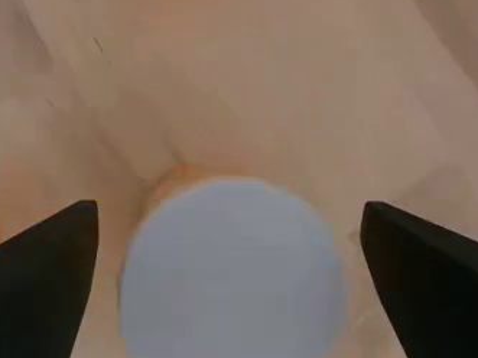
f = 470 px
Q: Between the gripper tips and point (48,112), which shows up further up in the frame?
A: point (48,112)
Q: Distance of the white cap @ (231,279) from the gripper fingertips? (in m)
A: 0.021
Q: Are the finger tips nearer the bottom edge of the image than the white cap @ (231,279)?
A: no
